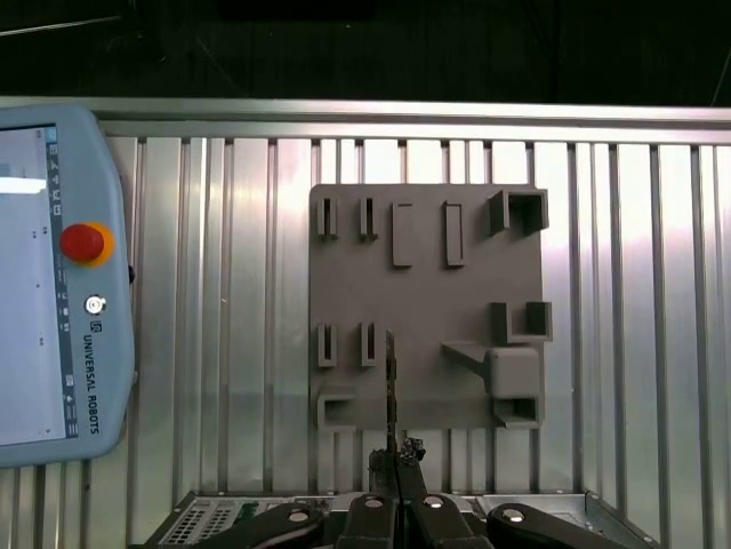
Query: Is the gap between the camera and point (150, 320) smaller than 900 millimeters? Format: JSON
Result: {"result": true}
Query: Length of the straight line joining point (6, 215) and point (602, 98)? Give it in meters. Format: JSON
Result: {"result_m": 1.397}
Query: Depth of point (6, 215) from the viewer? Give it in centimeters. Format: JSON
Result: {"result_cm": 37.3}
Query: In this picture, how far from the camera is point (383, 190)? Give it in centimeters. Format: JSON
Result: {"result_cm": 40.6}
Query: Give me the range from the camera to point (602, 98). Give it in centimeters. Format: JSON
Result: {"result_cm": 126.7}
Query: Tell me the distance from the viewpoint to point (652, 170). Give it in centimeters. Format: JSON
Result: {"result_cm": 42.3}
